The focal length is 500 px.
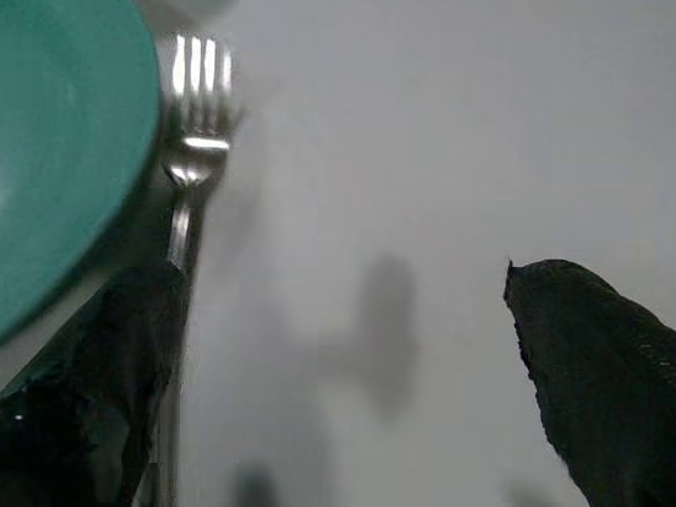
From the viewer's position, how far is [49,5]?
169 mm

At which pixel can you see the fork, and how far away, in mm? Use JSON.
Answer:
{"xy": [199, 101], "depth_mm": 188}

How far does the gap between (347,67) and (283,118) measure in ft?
0.150

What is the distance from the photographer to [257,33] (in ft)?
0.723

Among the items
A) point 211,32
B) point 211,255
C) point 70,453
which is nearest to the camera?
point 70,453

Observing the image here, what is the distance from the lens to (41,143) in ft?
0.506

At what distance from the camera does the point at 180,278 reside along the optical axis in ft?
0.311

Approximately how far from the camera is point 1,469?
0.053 meters

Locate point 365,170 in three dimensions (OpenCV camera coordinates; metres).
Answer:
(0.010, -0.032, 0.194)

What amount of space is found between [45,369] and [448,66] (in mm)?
223

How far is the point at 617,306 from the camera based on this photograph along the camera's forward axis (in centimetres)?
7.9

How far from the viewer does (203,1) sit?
22.4 centimetres

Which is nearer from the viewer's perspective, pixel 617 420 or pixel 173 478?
pixel 617 420

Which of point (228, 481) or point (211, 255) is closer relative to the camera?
point (228, 481)

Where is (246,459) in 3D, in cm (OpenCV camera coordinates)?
(-2.6, 5.7, 13.7)

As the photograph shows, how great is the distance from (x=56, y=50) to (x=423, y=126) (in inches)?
5.63

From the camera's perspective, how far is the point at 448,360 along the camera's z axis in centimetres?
16.2

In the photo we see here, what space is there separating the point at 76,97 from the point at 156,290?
0.107m
